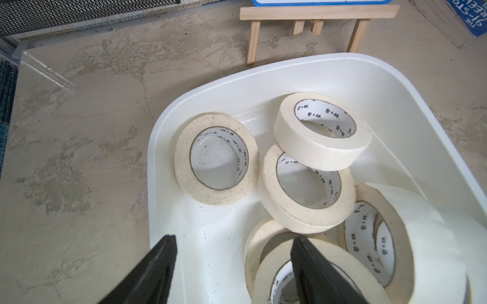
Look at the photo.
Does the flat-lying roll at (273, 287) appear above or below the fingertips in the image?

The flat-lying roll at (273, 287) appears below the fingertips in the image.

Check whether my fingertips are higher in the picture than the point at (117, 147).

No.

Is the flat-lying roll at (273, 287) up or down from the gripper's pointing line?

You'd move down.

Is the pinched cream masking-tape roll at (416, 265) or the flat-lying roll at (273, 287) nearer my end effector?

It would be the flat-lying roll.

